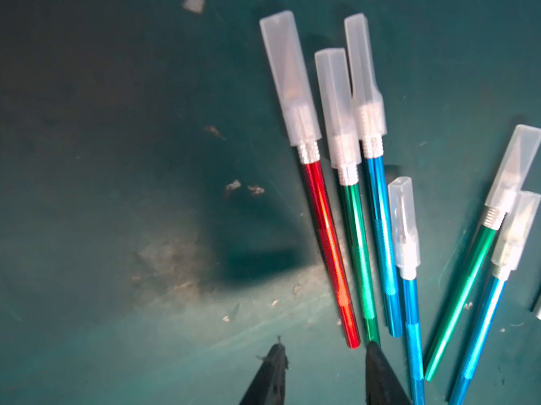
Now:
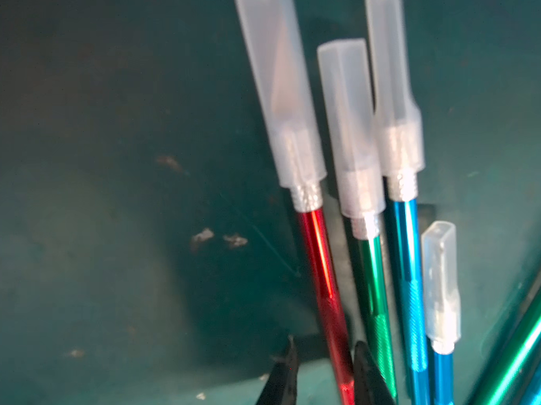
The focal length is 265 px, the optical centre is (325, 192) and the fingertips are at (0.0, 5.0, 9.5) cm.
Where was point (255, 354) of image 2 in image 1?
[269, 280]
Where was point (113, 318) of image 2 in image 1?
[165, 249]
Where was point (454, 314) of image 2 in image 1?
[414, 244]
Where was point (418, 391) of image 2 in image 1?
[392, 313]
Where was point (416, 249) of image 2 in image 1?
[385, 194]
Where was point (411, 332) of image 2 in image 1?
[384, 262]
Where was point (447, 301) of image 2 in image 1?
[408, 234]
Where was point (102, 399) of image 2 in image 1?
[152, 319]
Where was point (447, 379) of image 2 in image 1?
[413, 302]
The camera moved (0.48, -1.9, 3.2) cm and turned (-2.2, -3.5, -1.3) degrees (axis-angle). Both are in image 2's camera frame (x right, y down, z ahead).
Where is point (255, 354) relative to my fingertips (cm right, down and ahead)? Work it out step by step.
Match in image 1: (269, 280)
Lens distortion: small
Without the rotation = (269, 280) rotated by (2.2, 3.5, 1.3) degrees = (284, 267)
Disparity in y = 267 - 354 = -87 px
Pixels from centre = 267 - 192 = 75 px
Depth = (focal length · move down - pixels from centre · move ahead) / disparity = (265 · (-1.9) - 75 · 3.2) / (-87) = (-503.5 - 240) / (-87) = -743.5 / (-87) = 8.5 cm
Right of the camera ≈ -2.2 cm
Down from the camera ≈ 4.9 cm
Offset = (right, down, depth) - fingertips = (-2.2, 4.9, 8.5) - (0.0, 5.0, 9.5) = (-2.2, -0.1, -1.0) cm
Between the fingers? maybe
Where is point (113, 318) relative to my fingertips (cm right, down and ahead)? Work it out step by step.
Match in image 1: (165, 249)
Lens distortion: small
Without the rotation = (165, 249) rotated by (2.2, 3.5, 1.3) degrees = (186, 233)
Disparity in y = 233 - 318 = -85 px
Pixels from centre = 233 - 192 = 41 px
Depth = (focal length · move down - pixels from centre · move ahead) / disparity = (265 · (-1.9) - 41 · 3.2) / (-85) = (-503.5 - 131.2) / (-85) = -634.7 / (-85) = 7.5 cm
Right of the camera ≈ -6.0 cm
Down from the camera ≈ 3.3 cm
Offset = (right, down, depth) - fingertips = (-6.0, 3.3, 7.5) - (0.0, 5.0, 9.5) = (-6.0, -1.7, -2.0) cm
Between the fingers? no
